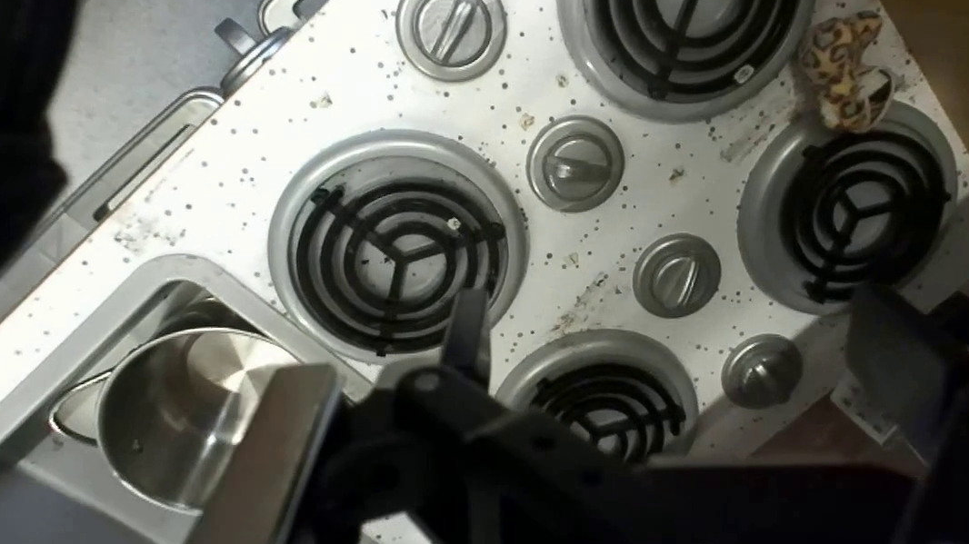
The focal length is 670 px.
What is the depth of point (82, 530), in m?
0.426
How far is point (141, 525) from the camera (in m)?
0.433
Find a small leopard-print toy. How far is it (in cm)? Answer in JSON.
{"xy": [836, 42], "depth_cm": 32.4}
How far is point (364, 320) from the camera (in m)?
0.353
